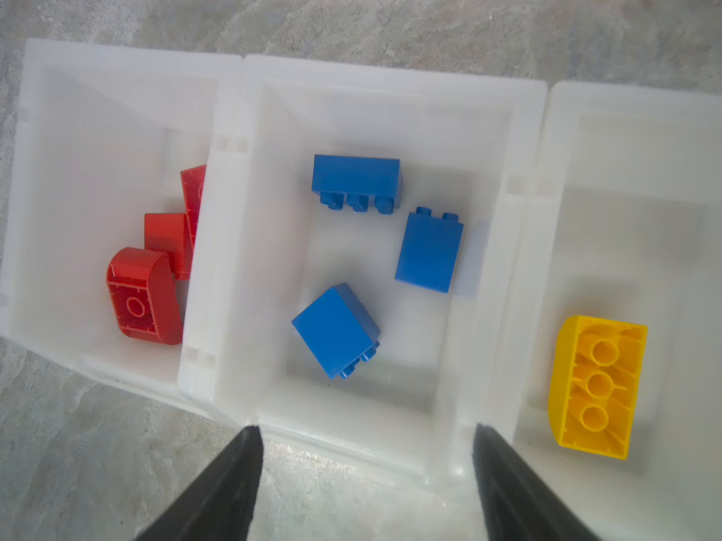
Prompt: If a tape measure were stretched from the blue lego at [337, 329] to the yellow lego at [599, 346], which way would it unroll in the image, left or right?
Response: Right.

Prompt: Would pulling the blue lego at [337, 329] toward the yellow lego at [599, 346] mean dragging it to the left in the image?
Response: No.

